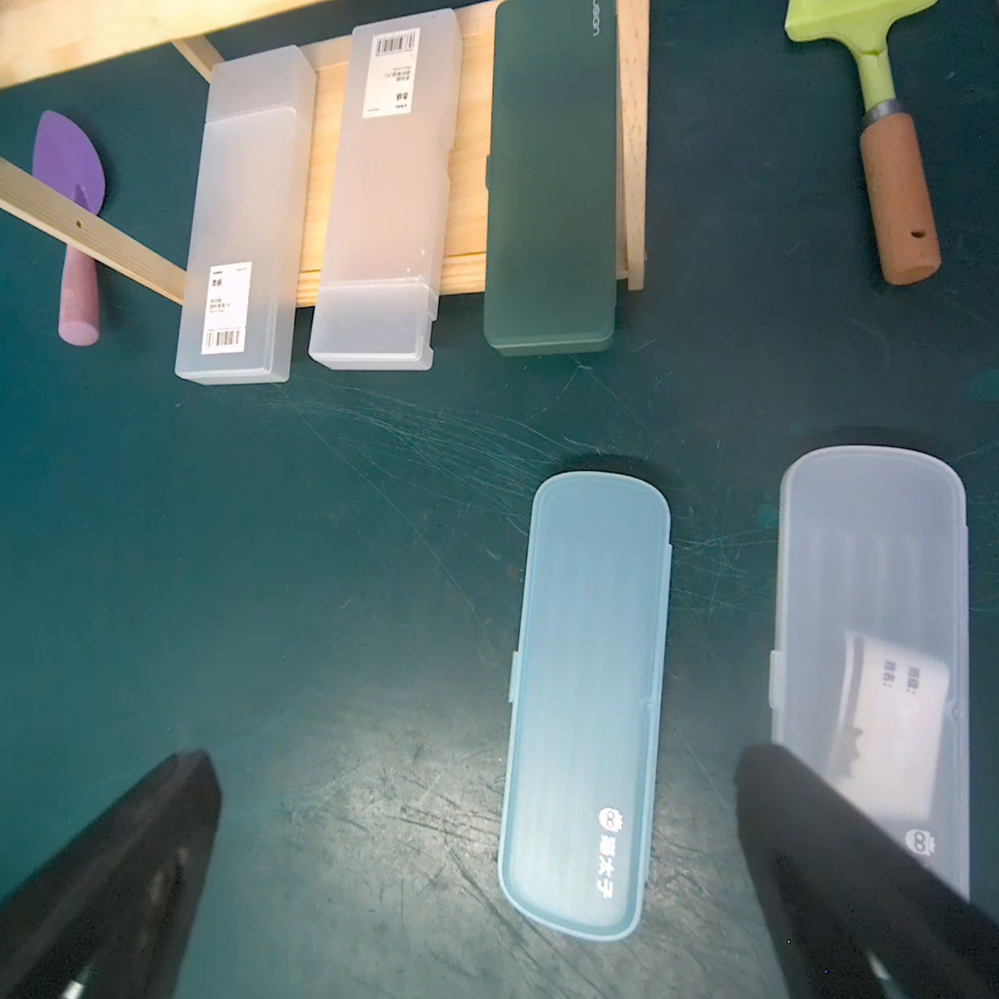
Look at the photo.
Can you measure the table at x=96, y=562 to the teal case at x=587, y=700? That's roughly 363 millimeters.
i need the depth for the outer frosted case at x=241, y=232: Its depth is about 363 millimeters.
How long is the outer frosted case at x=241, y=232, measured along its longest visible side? I'd say 215 millimeters.
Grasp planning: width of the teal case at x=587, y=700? I'd estimate 77 millimeters.
